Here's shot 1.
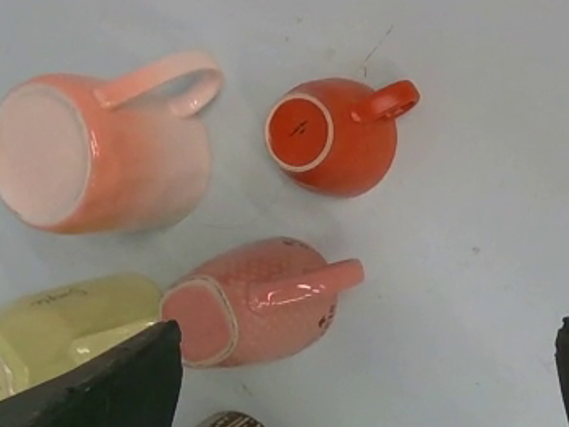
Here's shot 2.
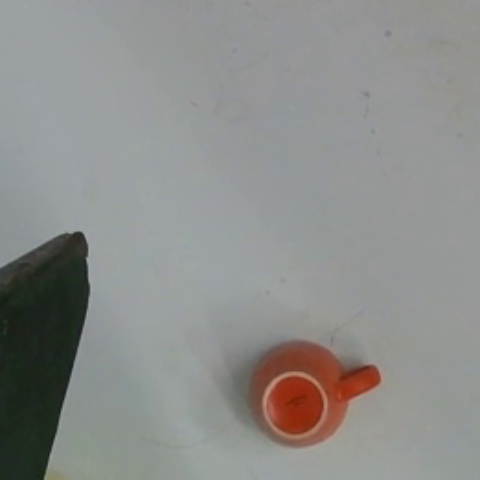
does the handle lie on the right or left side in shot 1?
right
